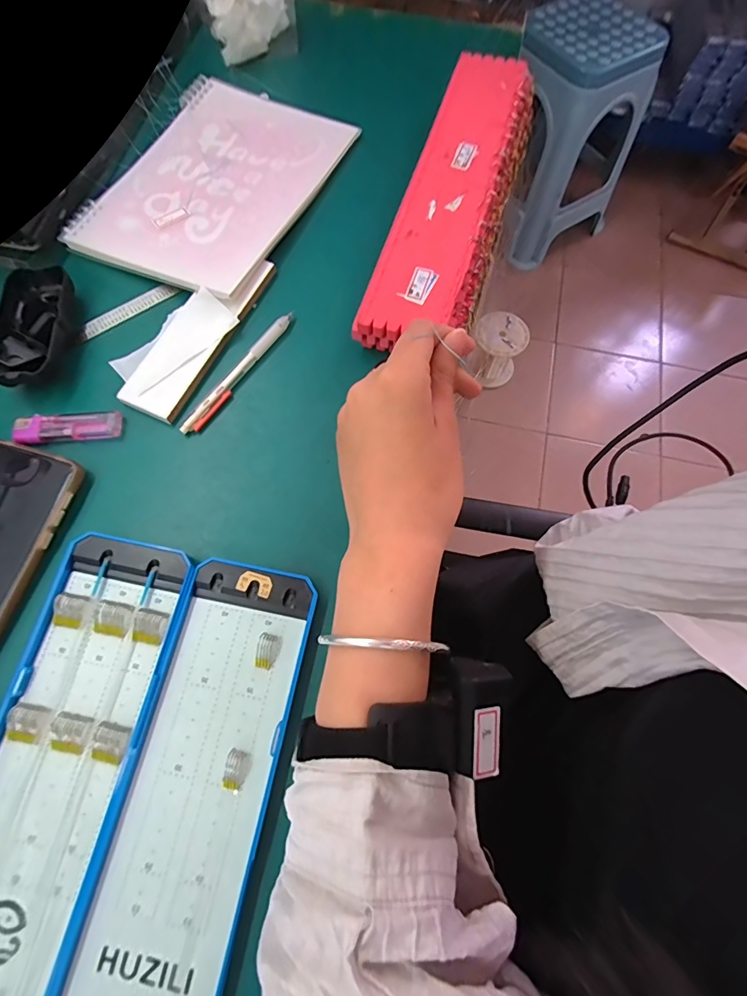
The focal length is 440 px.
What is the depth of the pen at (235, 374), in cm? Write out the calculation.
Edge pixels: (292, 314), (185, 435)
True span across the view: about 13.4 cm
Apparent span = sqrt((292 - 185)^2 + (435 - 314)^2) = 162 px
Depth = focal length * true span / apparent span = 440 * 13.4 / 162 = 36.4 cm
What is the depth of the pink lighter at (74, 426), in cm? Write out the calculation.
Edge pixels: (12, 431), (123, 426)
True span across the view: about 8.9 cm
Apparent span = sqrt((123 - 12)^2 + (431 - 426)^2) = 111 px
Depth = focal length * true span / apparent span = 440 * 8.9 / 111 = 35.3 cm
